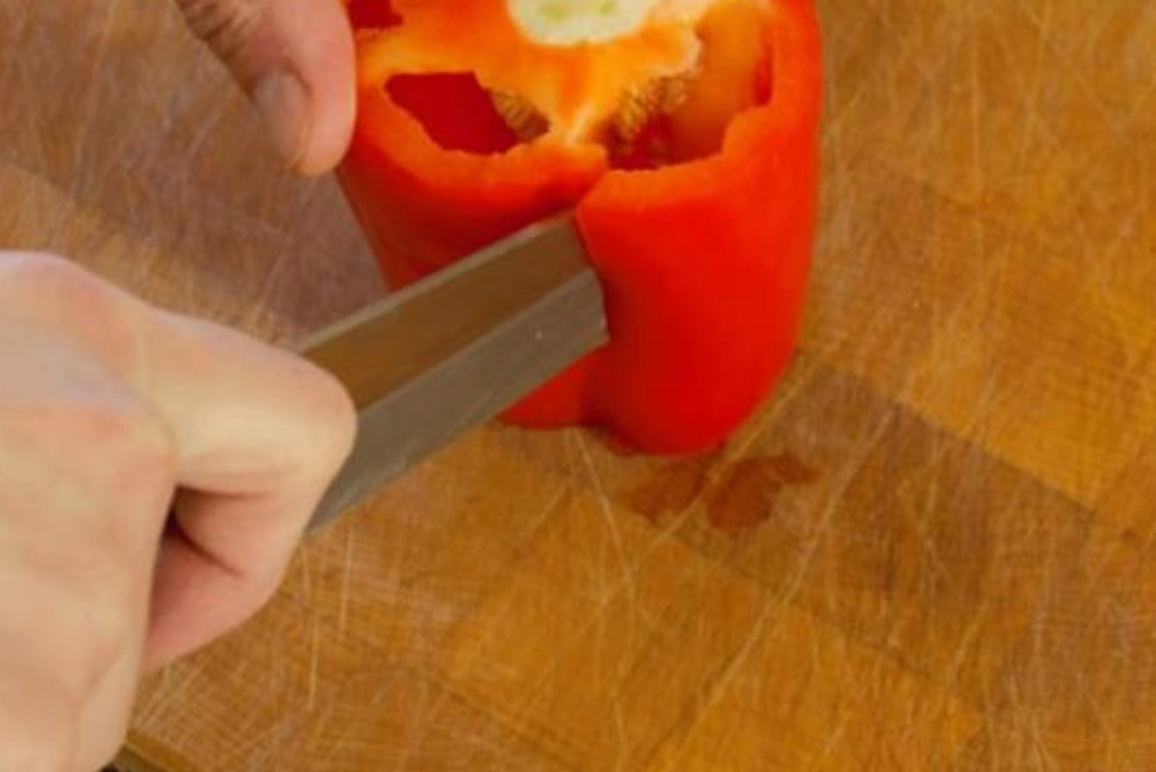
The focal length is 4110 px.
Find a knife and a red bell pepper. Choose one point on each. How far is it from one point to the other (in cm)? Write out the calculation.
Knife: at (457, 351), depth ≈ 60.0 cm
Red bell pepper: at (596, 83), depth ≈ 64.0 cm
Gap across the image ≈ 4.5 cm
Depth gap = 64.0 - 60.0 = 4.0 cm
Total distance = √(gap across the image² + depth gap²) = √(4.5² + 4.0²) = 6.0 cm
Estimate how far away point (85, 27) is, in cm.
71.3
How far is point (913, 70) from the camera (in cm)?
70.4
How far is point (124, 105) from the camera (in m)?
0.70
